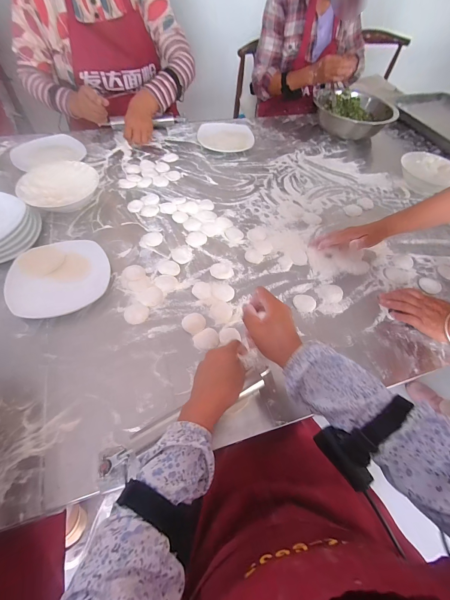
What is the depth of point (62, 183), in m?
0.620
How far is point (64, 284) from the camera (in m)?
0.513
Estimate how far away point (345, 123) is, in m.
0.918
